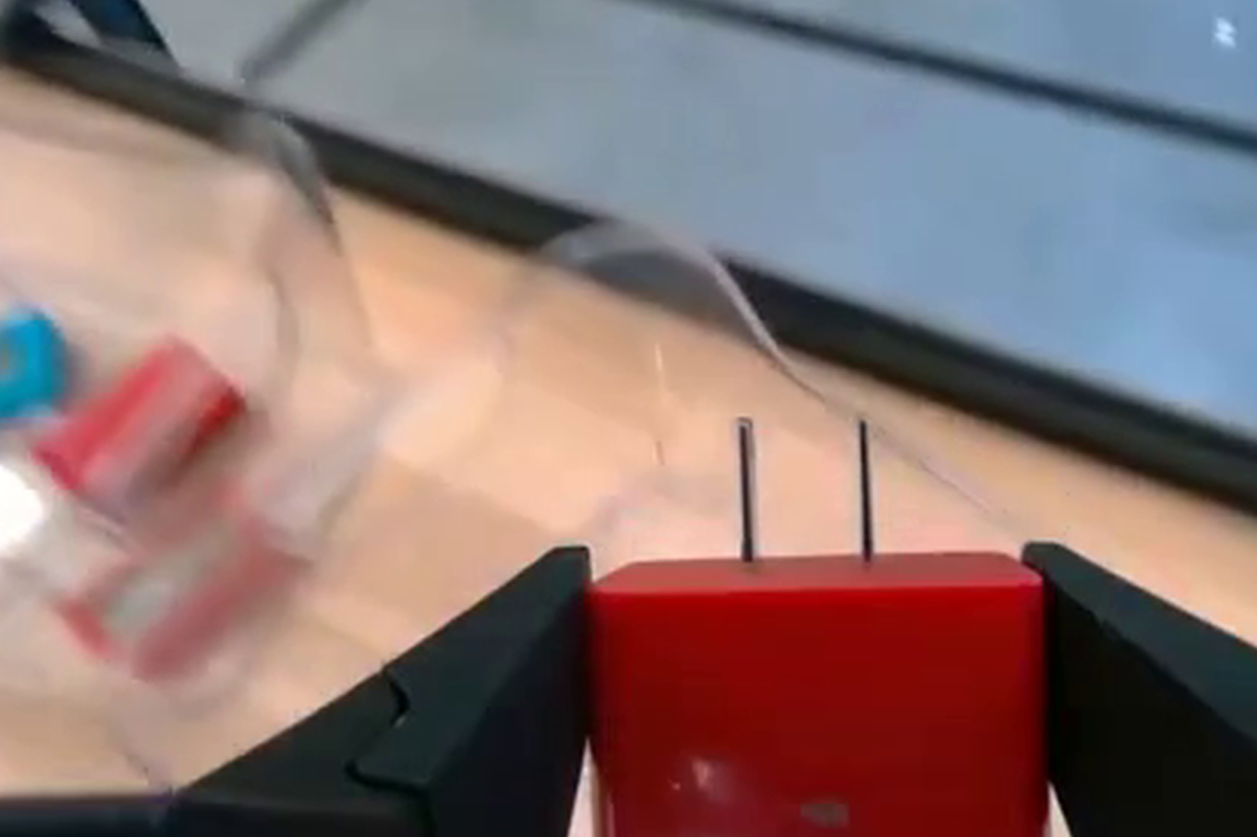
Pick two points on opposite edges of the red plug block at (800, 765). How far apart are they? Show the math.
True size ≈ 4.3 cm
Opposite edges: (597, 770), (1044, 760)
Size in the image = sqrt((1044 - 597)^2 + (770 - 760)^2) = 447 px
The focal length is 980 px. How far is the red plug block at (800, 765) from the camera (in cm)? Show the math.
Distance from the camera = focal length * true size / size in the image = 980 * 4.3 / 447 = 9.4 cm
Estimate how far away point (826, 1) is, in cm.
191.0
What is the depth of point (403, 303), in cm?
39.2
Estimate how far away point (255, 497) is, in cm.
34.3
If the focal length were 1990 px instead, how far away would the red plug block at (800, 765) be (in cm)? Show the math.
Distance from the camera = focal length * true size / size in the image = 1990 * 4.3 / 447 = 19.1 cm
